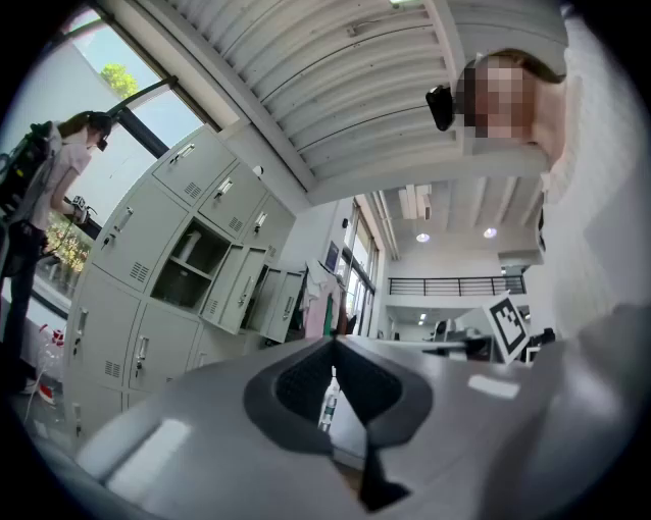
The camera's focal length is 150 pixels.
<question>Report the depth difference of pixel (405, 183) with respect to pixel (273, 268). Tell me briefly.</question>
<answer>Roughly 48.1cm farther from the camera.</answer>
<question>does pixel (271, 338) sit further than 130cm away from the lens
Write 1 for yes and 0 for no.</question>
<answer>0</answer>
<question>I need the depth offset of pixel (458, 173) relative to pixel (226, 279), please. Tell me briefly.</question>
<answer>Pixel (458, 173) is 48.8cm farther back.</answer>
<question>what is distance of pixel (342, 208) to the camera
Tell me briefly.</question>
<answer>302.8cm, roughly.</answer>
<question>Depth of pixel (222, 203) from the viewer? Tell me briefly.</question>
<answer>72.7cm from the camera.</answer>
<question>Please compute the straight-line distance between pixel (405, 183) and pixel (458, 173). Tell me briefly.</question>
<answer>Roughly 59.0cm in a straight line.</answer>
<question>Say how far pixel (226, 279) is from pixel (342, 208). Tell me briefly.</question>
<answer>Estimated: 274.0cm.</answer>
